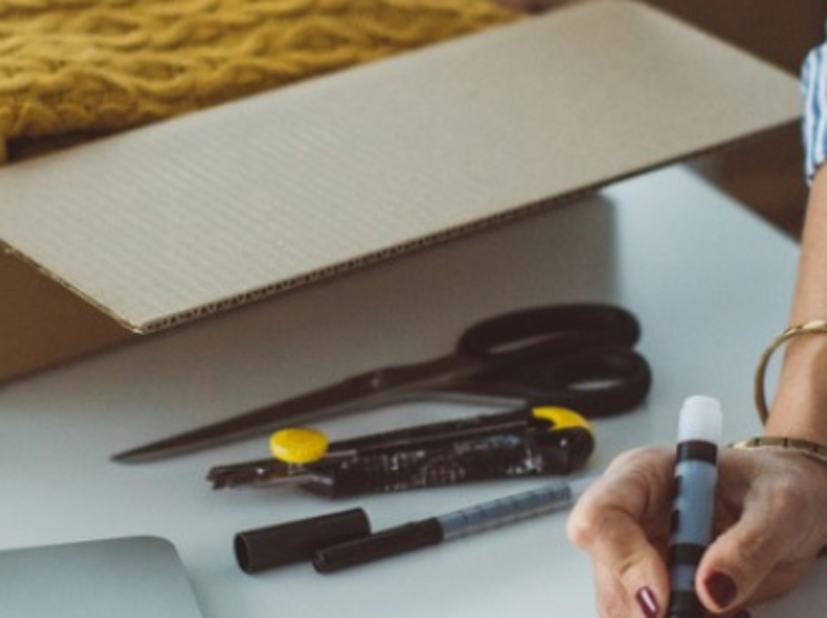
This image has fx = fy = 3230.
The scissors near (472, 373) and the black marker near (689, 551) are 22 centimeters apart.
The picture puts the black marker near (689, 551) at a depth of 109 centimeters.
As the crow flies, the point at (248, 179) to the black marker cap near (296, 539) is 16 centimeters.
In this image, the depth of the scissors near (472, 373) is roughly 128 centimeters.
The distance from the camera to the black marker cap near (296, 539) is 116 centimeters.
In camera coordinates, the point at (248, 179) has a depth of 125 centimeters.
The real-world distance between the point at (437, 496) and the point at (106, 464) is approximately 13 centimeters.
